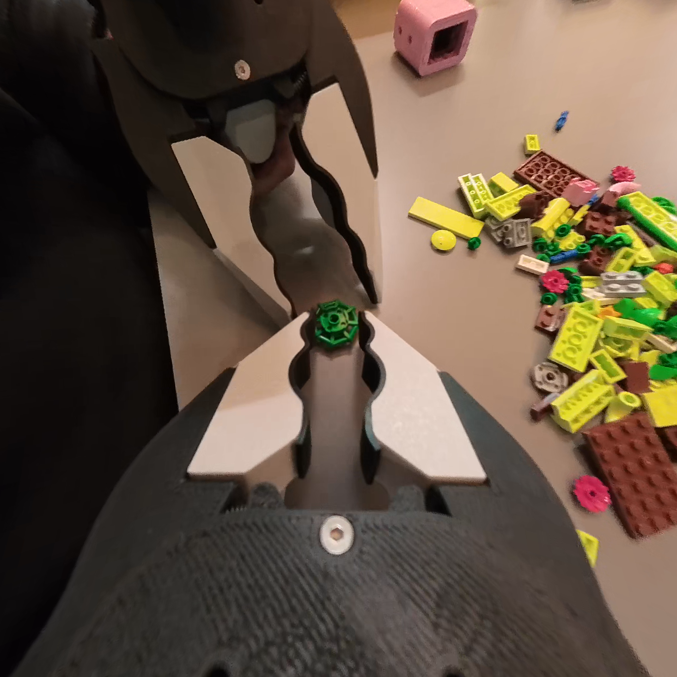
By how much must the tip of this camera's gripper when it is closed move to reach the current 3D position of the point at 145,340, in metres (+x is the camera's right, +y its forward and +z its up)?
(-0.117, 0.019, -0.015)

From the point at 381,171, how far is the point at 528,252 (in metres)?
0.12

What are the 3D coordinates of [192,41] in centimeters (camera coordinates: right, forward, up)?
(-5.2, 10.1, 10.5)

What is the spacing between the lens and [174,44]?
0.325 feet

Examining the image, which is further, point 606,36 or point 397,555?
point 606,36

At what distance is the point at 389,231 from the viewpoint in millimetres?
193

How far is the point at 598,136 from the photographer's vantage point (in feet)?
0.71

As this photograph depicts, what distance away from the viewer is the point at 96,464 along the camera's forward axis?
0.475 feet

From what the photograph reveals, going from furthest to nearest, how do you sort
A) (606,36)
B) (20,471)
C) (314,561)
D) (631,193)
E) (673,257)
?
1. (606,36)
2. (631,193)
3. (673,257)
4. (20,471)
5. (314,561)

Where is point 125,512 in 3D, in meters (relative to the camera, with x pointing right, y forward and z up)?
(-0.042, 0.057, -0.035)

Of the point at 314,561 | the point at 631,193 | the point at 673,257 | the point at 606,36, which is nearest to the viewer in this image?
the point at 314,561

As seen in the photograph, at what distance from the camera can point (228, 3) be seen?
10.0cm

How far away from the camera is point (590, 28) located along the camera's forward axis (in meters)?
0.27

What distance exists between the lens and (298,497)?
139 mm

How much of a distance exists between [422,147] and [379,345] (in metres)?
0.19

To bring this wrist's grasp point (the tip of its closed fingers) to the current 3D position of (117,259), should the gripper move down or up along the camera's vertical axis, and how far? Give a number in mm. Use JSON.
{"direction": "up", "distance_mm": 37}

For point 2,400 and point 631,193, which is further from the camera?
point 631,193

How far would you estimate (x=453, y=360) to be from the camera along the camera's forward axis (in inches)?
6.32

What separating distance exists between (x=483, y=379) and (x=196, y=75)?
185 millimetres

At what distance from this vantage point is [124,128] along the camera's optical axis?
104 mm

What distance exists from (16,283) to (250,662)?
0.20m

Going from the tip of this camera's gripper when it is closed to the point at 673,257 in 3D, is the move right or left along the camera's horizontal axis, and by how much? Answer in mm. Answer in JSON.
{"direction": "right", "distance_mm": 193}

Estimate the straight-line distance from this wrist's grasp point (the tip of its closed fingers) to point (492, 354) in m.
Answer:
0.09

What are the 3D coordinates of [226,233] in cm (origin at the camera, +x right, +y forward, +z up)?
(-4.9, 12.5, 4.6)

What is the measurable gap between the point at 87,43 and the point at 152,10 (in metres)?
0.12

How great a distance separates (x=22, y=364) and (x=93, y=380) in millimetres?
29

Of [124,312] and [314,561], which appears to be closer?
[314,561]
